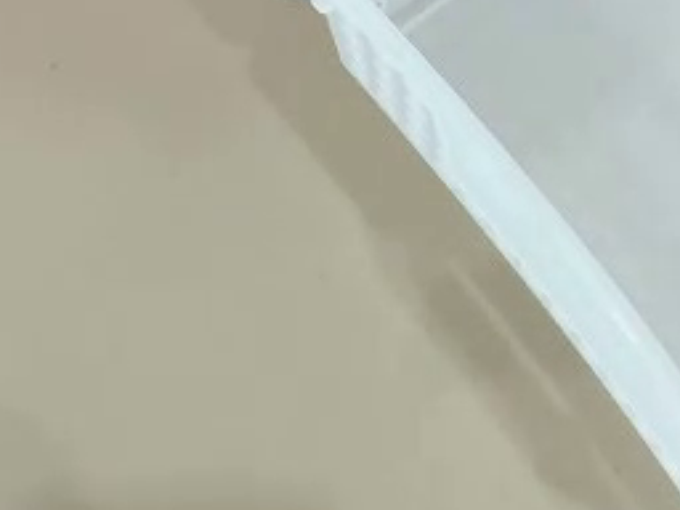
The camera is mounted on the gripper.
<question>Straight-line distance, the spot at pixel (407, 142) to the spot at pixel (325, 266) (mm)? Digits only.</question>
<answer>42</answer>
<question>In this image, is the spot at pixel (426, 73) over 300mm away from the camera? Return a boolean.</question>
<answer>false</answer>
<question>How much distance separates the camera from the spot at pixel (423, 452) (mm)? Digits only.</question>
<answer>250</answer>
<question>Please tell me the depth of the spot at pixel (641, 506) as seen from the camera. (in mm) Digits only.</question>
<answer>247</answer>
